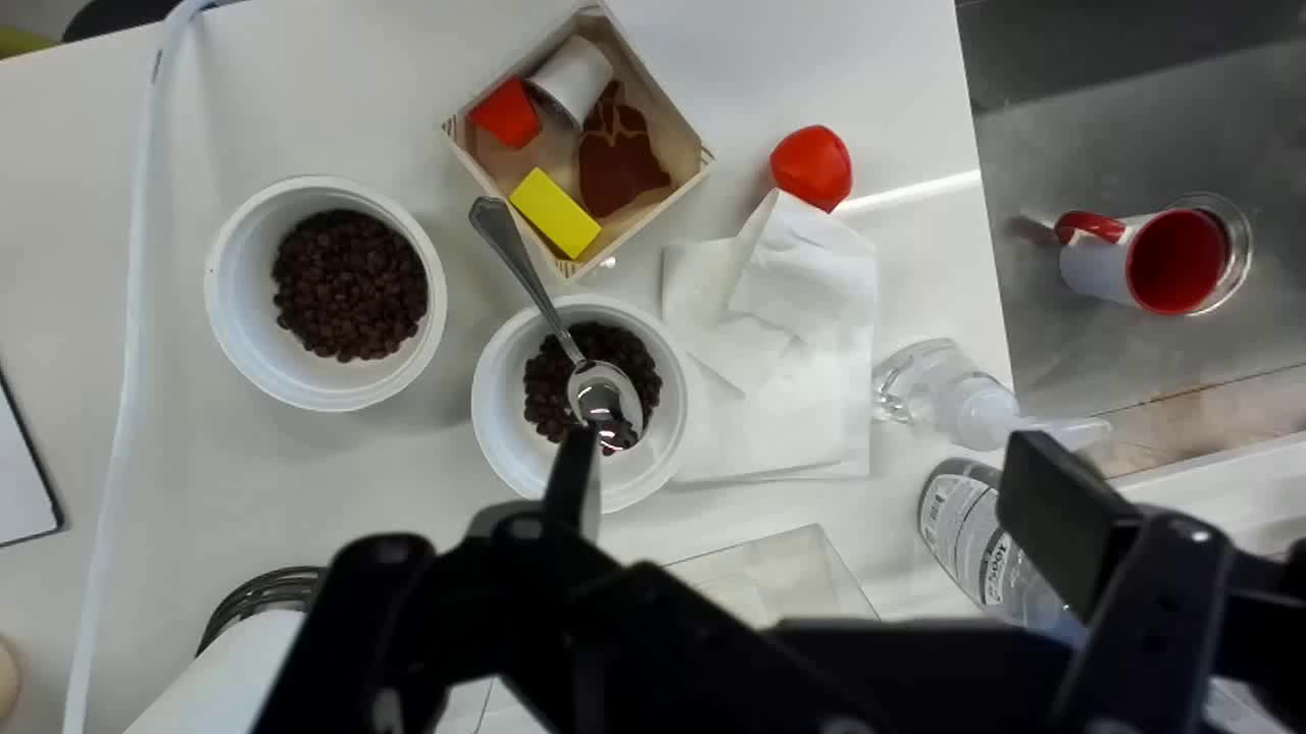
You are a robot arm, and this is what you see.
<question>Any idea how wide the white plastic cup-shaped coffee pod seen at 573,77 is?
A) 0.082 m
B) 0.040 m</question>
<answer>B</answer>
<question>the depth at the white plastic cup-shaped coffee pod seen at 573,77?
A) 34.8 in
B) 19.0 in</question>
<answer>B</answer>
